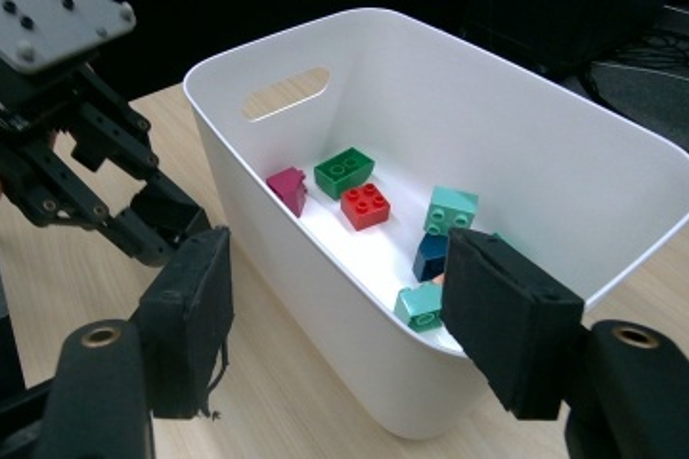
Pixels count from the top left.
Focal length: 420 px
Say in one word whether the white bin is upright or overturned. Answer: Upright
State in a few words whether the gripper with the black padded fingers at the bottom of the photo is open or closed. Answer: It is open
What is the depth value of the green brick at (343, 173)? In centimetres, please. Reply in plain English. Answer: Its depth is about 37.8 cm.
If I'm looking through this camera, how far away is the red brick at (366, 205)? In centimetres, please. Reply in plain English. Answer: The camera is 35.2 cm from the red brick at (366, 205).
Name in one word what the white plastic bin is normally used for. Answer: Storage
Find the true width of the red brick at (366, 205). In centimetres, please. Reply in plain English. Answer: Maybe 3.5 cm.
